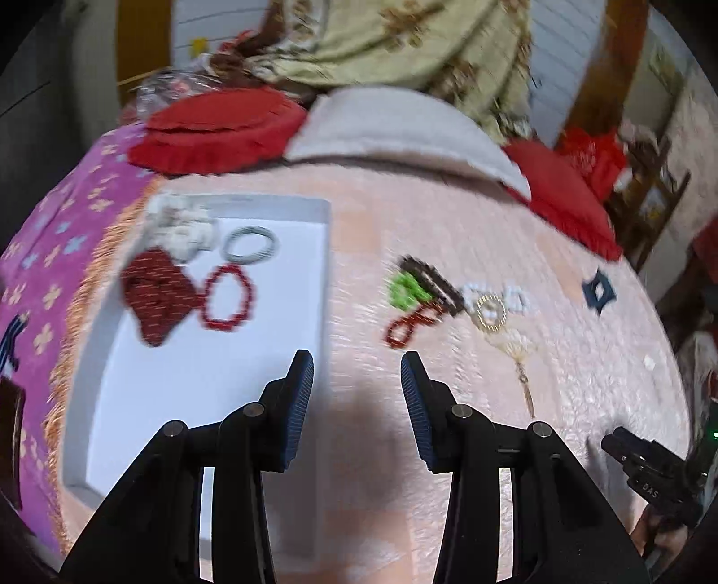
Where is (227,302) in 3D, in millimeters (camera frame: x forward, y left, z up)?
(231, 115, -8)

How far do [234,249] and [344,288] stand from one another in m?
0.13

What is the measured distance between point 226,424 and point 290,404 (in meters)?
0.02

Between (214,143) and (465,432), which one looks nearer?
(465,432)

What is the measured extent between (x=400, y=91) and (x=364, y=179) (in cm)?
23.4

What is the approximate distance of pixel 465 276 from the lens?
0.31 metres

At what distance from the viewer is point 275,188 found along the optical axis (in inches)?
13.90

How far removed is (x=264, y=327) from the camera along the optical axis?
0.740ft

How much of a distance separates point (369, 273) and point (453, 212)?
0.648 ft

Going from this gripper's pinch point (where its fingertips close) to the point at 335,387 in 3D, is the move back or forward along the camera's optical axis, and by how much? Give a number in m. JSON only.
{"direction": "forward", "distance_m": 0.078}

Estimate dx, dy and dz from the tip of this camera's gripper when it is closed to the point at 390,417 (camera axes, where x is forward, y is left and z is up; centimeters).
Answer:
(7.0, -2.8, -6.2)

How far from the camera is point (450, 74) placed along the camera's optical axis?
665 millimetres

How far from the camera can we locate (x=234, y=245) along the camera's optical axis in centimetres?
27.4

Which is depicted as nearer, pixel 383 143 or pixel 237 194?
pixel 237 194

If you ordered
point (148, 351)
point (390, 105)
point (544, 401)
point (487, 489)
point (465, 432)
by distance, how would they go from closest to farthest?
point (487, 489) → point (465, 432) → point (148, 351) → point (544, 401) → point (390, 105)

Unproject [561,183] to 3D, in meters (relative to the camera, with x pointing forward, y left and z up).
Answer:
(0.451, -0.460, 0.244)

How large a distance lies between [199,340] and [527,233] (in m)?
0.49

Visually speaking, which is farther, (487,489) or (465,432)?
(465,432)

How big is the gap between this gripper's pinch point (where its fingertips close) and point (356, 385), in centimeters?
9.1

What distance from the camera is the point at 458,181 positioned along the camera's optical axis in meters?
0.46

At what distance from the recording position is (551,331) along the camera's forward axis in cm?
28.1

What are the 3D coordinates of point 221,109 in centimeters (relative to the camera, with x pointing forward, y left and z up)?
(35.3, 22.7, 31.3)

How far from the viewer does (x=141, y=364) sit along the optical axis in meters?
0.18

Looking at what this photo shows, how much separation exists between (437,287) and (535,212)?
35.6 cm

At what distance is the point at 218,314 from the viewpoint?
0.22 m

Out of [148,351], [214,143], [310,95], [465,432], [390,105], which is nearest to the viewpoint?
[465,432]

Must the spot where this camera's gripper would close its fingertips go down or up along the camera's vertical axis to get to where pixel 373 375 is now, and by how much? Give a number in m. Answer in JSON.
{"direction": "down", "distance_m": 0.032}
